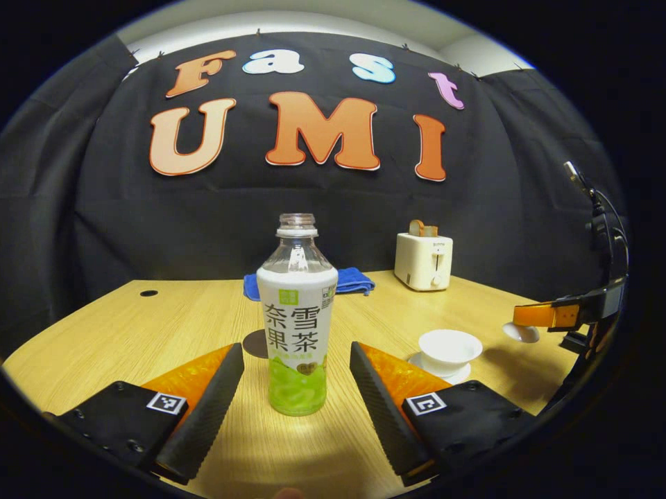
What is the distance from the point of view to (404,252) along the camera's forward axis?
64.3 cm

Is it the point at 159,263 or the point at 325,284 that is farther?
the point at 159,263

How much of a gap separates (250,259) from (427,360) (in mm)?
555

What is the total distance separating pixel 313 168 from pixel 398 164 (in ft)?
1.027

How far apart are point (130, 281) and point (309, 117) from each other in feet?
2.804

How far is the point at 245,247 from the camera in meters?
0.606

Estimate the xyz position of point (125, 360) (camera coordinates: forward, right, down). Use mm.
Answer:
(167, -280, 180)

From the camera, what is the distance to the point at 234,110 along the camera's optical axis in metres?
0.516

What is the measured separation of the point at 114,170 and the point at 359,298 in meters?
0.893

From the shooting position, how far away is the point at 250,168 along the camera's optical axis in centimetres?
57.0

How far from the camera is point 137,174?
0.463 metres

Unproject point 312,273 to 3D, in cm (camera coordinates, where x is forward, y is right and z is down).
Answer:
(13.9, -1.3, 1.7)

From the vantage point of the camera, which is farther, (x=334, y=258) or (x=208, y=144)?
(x=334, y=258)

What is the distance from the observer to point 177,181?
1.688 feet

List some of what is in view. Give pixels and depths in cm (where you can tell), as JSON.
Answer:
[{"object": "small white teacup lid", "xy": [521, 333]}, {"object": "light wooden table", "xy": [164, 333], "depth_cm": 27.2}, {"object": "white saucer", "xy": [458, 376], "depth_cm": 18.7}, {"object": "dark round coaster", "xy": [254, 344], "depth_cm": 29.4}]

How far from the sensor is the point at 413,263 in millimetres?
573

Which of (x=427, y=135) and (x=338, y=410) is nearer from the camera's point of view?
(x=338, y=410)

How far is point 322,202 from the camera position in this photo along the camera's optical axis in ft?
2.226
